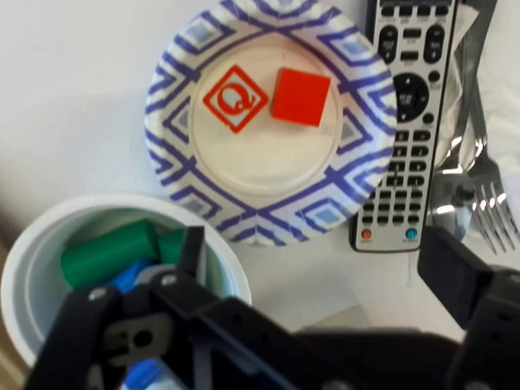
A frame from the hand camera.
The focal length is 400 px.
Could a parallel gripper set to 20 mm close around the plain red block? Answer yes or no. No
